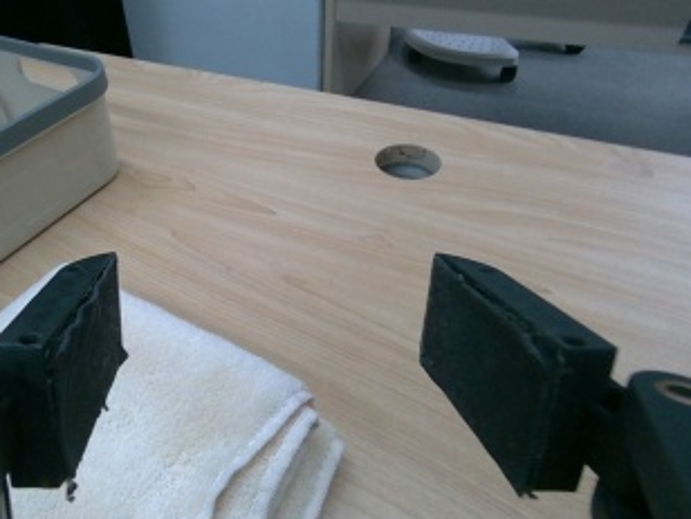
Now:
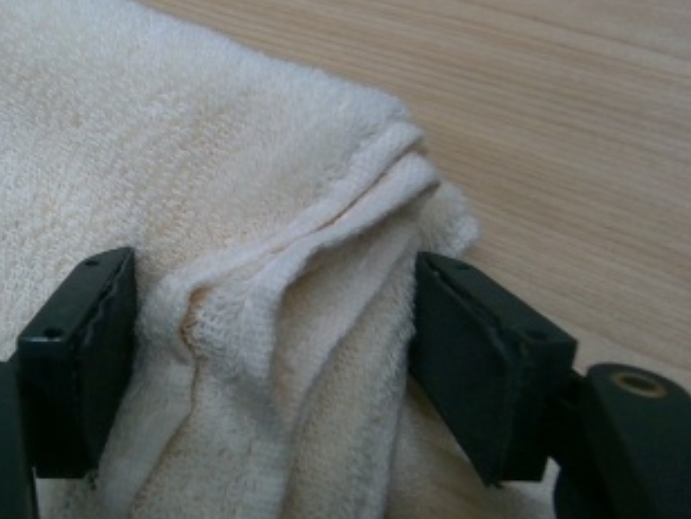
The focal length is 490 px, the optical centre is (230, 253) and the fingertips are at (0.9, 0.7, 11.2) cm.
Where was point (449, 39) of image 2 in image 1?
[339, 332]
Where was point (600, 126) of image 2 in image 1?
[408, 392]
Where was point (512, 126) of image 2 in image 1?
[365, 388]
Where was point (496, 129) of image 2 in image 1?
[357, 389]
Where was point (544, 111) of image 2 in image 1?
[382, 380]
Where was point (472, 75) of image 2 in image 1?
[348, 356]
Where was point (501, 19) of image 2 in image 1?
[366, 323]
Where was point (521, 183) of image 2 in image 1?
[367, 420]
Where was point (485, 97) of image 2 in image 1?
[353, 370]
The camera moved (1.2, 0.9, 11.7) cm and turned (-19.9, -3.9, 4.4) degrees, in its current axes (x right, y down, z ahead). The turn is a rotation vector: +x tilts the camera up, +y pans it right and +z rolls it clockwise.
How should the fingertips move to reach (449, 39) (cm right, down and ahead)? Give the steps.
In image 1: (339, 332)
Lens distortion: small
Corrected for the turn = (339, 332) rotated by (19.9, 3.9, -4.4) degrees = (375, 150)
Disparity in y = 150 - 39 = 111 px
Pixels from centre = 150 - 253 = -103 px
Depth = (focal length × move down - pixels from centre × move ahead) / disparity = (490 × 0.9 - (-103) × 11.7) / 111 = (441 - (-1205.1)) / 111 = 1646.1 / 111 = 14.8 cm
Right of the camera = (x - centre x) × depth / focal length = (449 - 230) × 14.8 / 490 = 6.6 cm
Down from the camera = (y - centre y) × depth / focal length = (39 - 253) × 14.8 / 490 = -6.5 cm
From the fingertips = (right, down, depth) - fingertips = (6.6, -6.5, 14.8) - (0.9, 0.7, 11.2) = (5.7, -7.2, 3.6) cm
Between the fingers? no
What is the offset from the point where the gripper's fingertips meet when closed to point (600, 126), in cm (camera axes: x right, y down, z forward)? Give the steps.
In image 1: (408, 392)
Lens distortion: small
Corrected for the turn = (408, 392) rotated by (19.9, 3.9, -4.4) degrees = (444, 204)
Disparity in x = 444 - 600 = -156 px
Pixels from centre = 444 - 230 = 214 px
Depth = (focal length × move right - pixels from centre × move ahead) / disparity = (490 × 1.2 - 214 × 11.7) / (-156) = (588 - 2503.8) / (-156) = -1915.8 / (-156) = 12.3 cm
Right of the camera = (x - centre x) × depth / focal length = (600 - 230) × 12.3 / 490 = 9.3 cm
Down from the camera = (y - centre y) × depth / focal length = (126 - 253) × 12.3 / 490 = -3.2 cm
From the fingertips = (right, down, depth) - fingertips = (9.3, -3.2, 12.3) - (0.9, 0.7, 11.2) = (8.4, -3.9, 1.1) cm
Between the fingers? no
